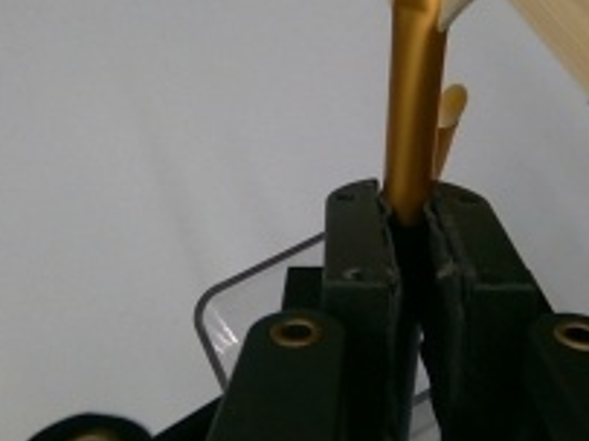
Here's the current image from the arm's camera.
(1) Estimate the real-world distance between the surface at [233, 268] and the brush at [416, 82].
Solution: 18.1 cm
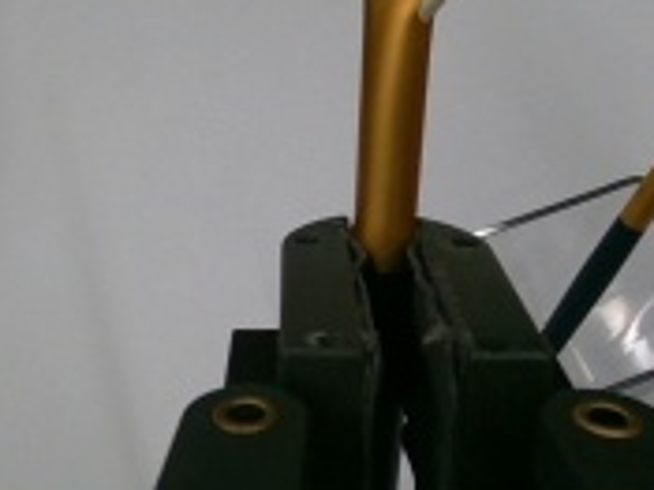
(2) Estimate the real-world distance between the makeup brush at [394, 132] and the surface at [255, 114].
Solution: 24.0 cm
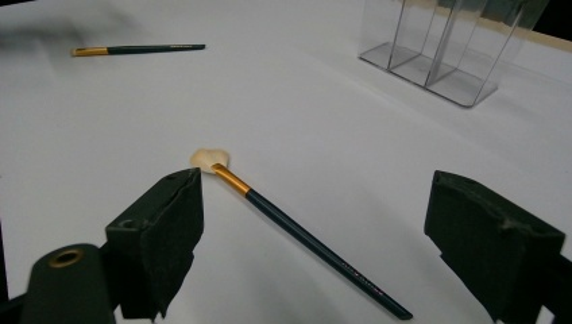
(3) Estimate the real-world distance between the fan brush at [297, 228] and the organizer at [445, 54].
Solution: 19.3 cm
